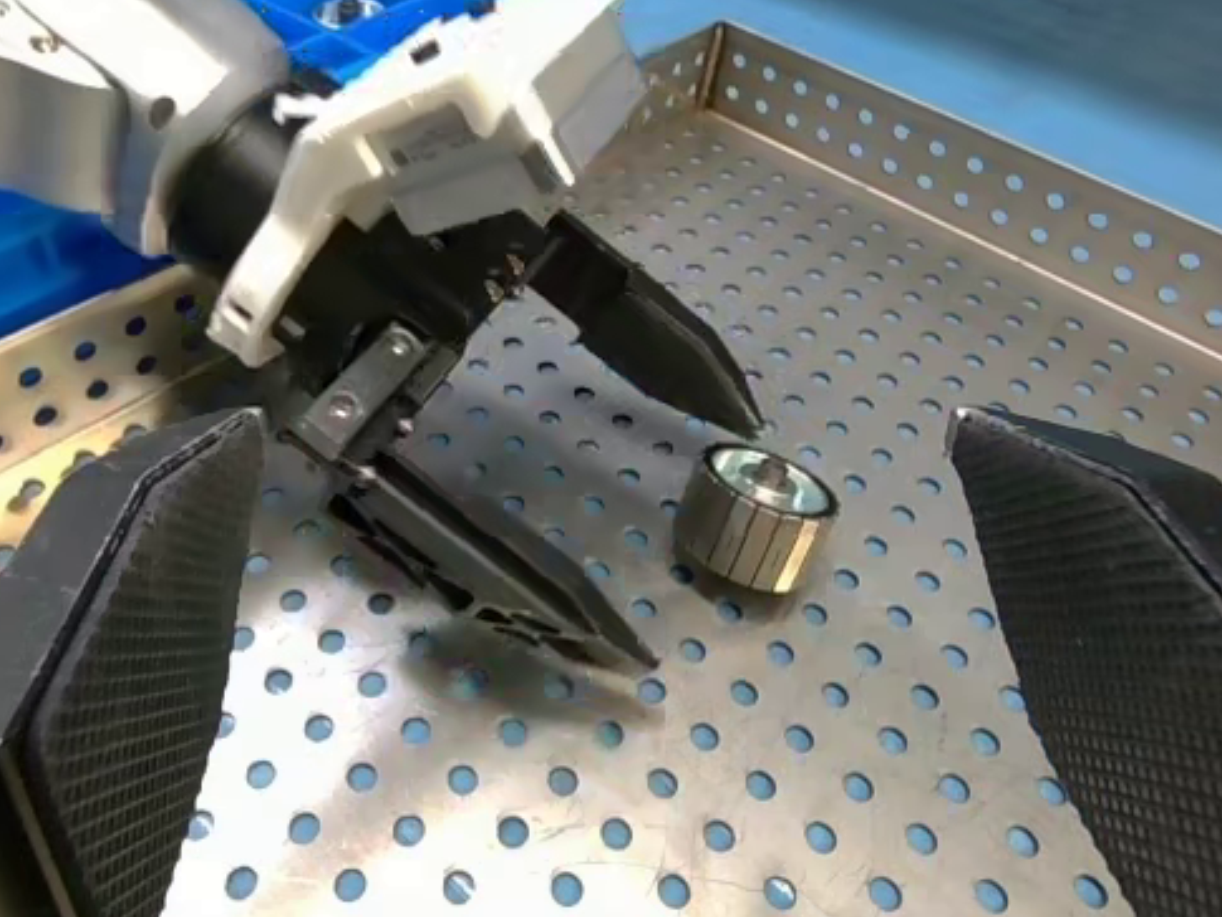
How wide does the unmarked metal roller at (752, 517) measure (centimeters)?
3.1
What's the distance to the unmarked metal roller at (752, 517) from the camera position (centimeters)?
22.6
